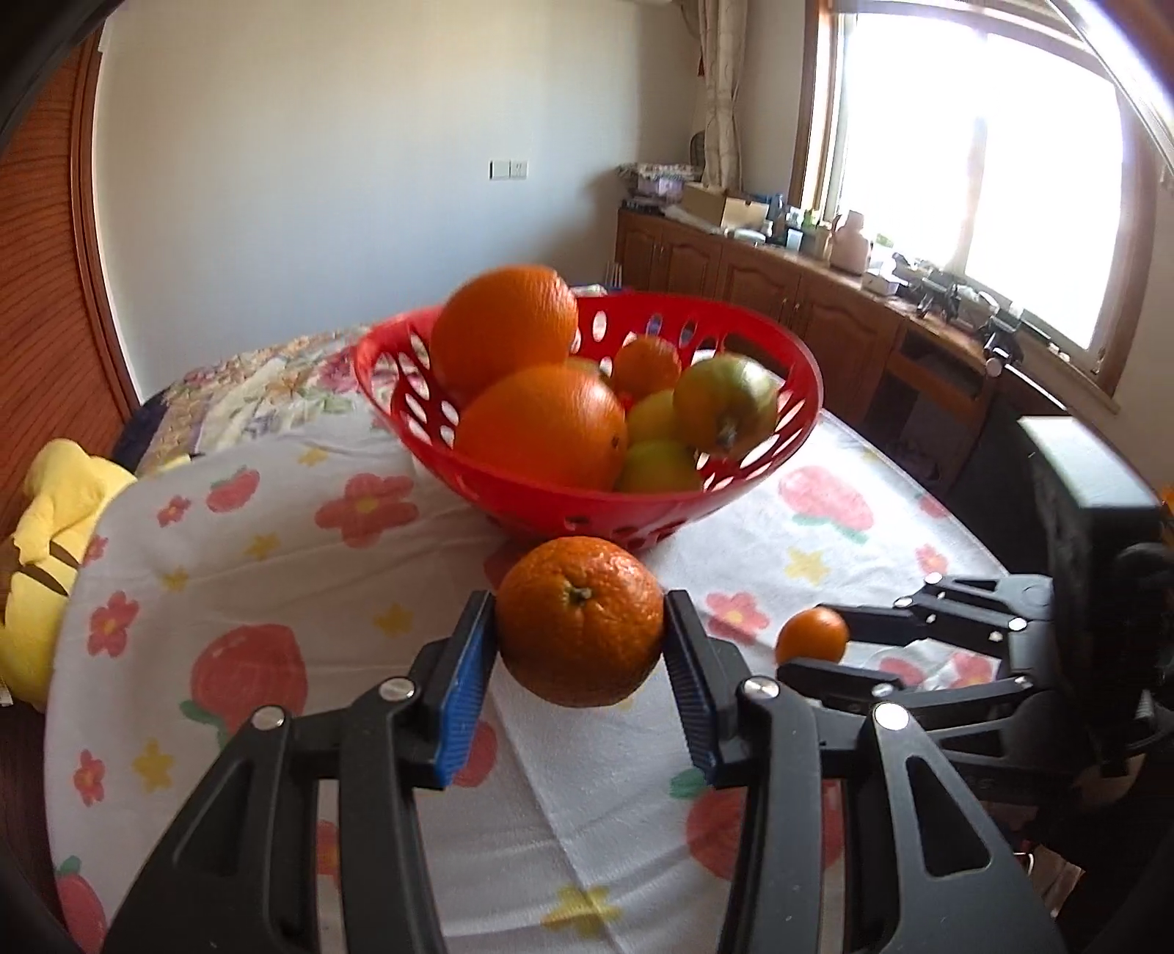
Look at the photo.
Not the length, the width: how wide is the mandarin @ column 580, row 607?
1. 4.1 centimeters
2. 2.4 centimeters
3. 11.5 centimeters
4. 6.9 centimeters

1

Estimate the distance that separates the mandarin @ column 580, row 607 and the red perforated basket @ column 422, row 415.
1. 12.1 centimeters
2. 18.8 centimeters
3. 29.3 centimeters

2

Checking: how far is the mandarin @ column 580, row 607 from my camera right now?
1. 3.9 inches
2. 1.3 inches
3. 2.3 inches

1

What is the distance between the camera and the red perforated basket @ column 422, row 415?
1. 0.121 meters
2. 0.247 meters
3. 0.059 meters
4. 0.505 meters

2

